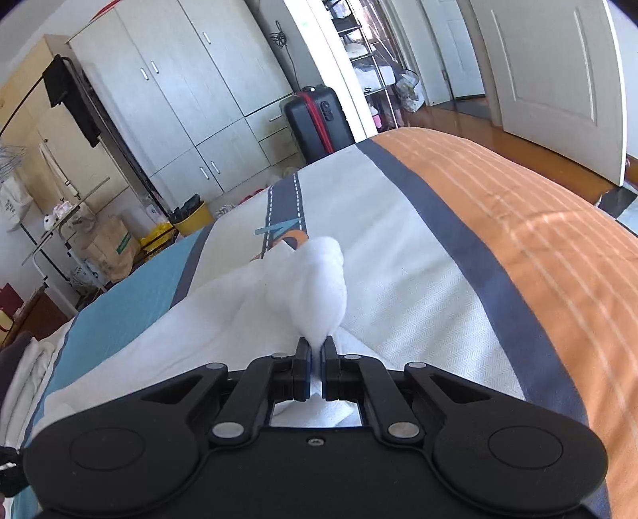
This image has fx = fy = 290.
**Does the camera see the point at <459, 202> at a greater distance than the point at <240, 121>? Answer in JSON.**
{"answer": false}

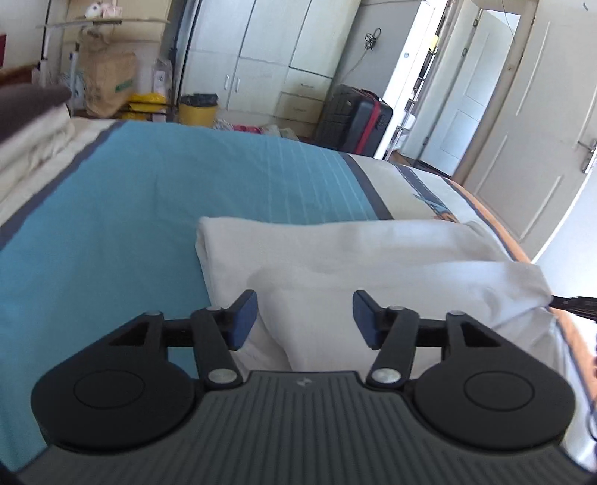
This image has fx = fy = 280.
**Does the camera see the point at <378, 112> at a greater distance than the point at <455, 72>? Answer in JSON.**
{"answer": false}

